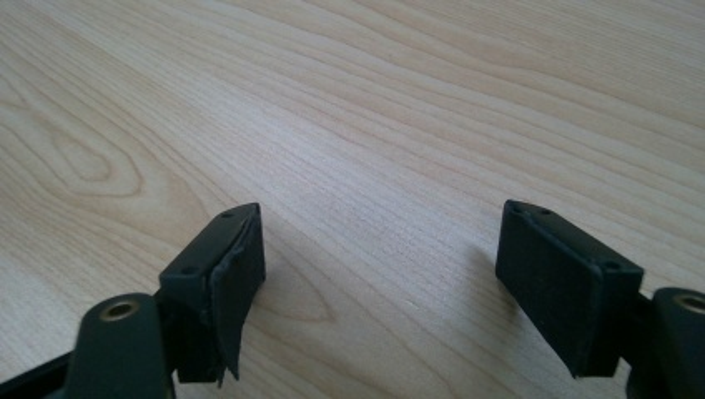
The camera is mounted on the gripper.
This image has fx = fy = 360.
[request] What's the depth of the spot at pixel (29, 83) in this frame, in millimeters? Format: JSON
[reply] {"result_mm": 146}
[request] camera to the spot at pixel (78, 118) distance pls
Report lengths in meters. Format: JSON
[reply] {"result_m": 0.137}
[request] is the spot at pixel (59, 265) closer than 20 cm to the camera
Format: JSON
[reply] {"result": true}
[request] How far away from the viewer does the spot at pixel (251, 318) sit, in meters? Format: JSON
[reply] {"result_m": 0.103}
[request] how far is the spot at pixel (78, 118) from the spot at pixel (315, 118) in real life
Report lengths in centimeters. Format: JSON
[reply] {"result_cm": 9.1}
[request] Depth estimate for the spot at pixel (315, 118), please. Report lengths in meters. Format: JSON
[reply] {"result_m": 0.138}
